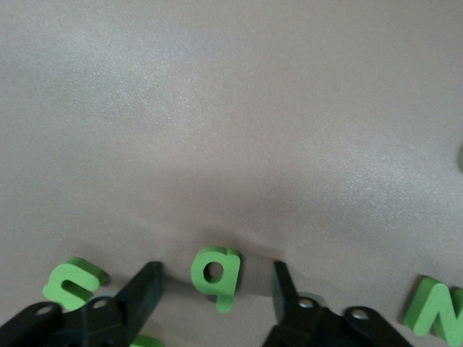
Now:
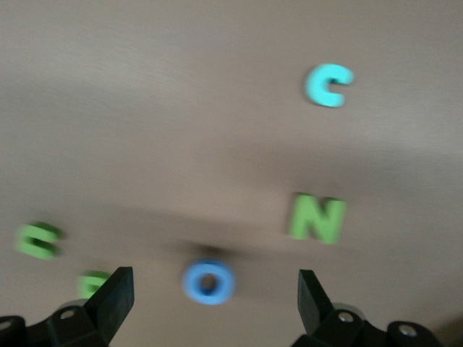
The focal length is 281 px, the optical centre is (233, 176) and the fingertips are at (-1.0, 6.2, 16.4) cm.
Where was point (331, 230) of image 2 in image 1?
[461, 332]
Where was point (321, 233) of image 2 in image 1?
[445, 332]
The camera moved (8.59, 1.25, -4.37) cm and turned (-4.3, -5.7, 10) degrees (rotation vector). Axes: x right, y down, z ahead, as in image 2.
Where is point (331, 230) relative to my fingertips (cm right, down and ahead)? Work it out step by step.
In image 1: (461, 332)
Lens distortion: small
Corrected for the turn = (461, 332) rotated by (4.3, 5.7, -10) degrees = (527, 273)
Disparity in x = 527 − 331 = 196 px
Pixels from centre = 527 − 233 = 294 px
Depth = (focal length × move right − pixels from centre × move ahead) ÷ disparity = (281 × 8.59 − 294 × (-4.37)) ÷ 196 = (2413.79 − (-1284.78)) ÷ 196 = 3698.57 ÷ 196 = 18.9 cm
Right of the camera = (x − centre x) × depth ÷ focal length = (331 − 233) × 18.9 ÷ 281 = 6.6 cm
Down from the camera = (y − centre y) × depth ÷ focal length = (230 − 176) × 18.9 ÷ 281 = 3.6 cm
Offset = (right, down, depth) − fingertips = (6.6, 3.6, 18.9) − (-1.0, 6.2, 16.4) = (7.6, -2.6, 2.5) cm
Would closing now pinch that exact spot? no
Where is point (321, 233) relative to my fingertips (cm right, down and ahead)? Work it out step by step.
In image 1: (445, 332)
Lens distortion: small
Corrected for the turn = (445, 332) rotated by (4.3, 5.7, -10) degrees = (508, 275)
Disparity in x = 508 − 321 = 187 px
Pixels from centre = 508 − 233 = 275 px
Depth = (focal length × move right − pixels from centre × move ahead) ÷ disparity = (281 × 8.59 − 275 × (-4.37)) ÷ 187 = (2413.79 − (-1201.75)) ÷ 187 = 3615.54 ÷ 187 = 19.3 cm
Right of the camera = (x − centre x) × depth ÷ focal length = (321 − 233) × 19.3 ÷ 281 = 6.0 cm
Down from the camera = (y − centre y) × depth ÷ focal length = (233 − 176) × 19.3 ÷ 281 = 3.9 cm
Offset = (right, down, depth) − fingertips = (6.0, 3.9, 19.3) − (-1.0, 6.2, 16.4) = (7.0, -2.3, 2.9) cm
Would closing now pinch that exact spot? no
